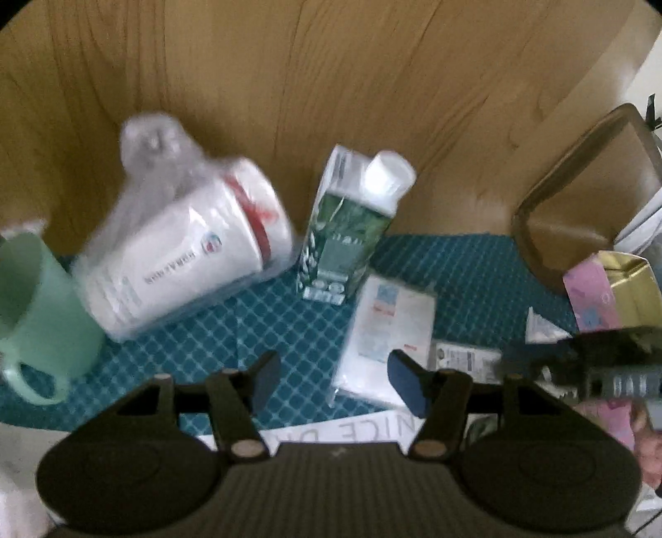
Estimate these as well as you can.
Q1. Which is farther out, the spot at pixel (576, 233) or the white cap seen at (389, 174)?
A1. The spot at pixel (576, 233).

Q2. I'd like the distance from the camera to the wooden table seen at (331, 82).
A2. I'd say 18.4 centimeters.

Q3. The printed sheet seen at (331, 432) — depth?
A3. Depth: 20.8 centimeters.

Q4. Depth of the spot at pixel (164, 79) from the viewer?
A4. The depth is 14.4 centimeters.

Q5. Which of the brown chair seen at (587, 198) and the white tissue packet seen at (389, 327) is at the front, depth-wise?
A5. That would be the white tissue packet.

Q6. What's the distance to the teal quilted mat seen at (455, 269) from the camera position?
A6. About 32.3 centimeters.

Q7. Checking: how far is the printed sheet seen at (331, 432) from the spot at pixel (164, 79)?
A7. 27.0 centimeters or so.

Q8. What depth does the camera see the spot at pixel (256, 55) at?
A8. Maybe 15.2 centimeters.

